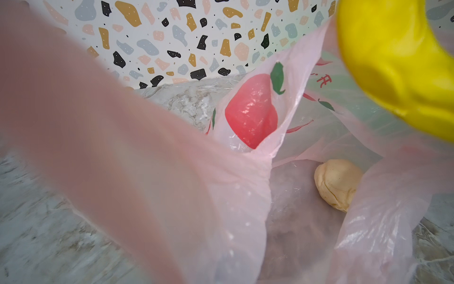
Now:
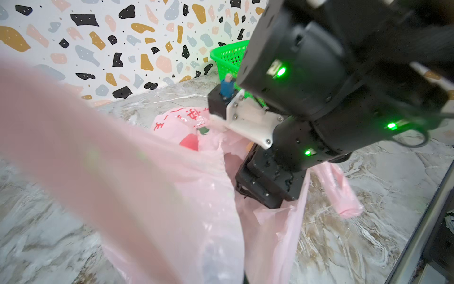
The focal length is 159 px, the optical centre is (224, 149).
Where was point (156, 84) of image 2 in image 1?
[229, 71]
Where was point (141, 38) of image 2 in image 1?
[228, 23]
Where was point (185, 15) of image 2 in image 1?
[277, 1]
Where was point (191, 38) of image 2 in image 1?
[275, 27]
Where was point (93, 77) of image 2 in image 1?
[179, 56]
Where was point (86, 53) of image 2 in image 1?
[180, 33]
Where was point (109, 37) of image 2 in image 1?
[201, 20]
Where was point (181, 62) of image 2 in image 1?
[258, 52]
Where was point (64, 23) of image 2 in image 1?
[170, 3]
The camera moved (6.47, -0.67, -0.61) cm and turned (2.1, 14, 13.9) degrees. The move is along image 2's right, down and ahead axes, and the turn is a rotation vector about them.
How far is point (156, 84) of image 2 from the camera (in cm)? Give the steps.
Match in image 1: (229, 71)
Lens distortion: small, but non-square pixels can throw off triangulation
Depth ≈ 60.9 cm
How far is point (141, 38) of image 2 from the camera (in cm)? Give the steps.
Match in image 1: (228, 23)
Lens distortion: small, but non-square pixels can throw off triangulation
Depth ≈ 50.5 cm
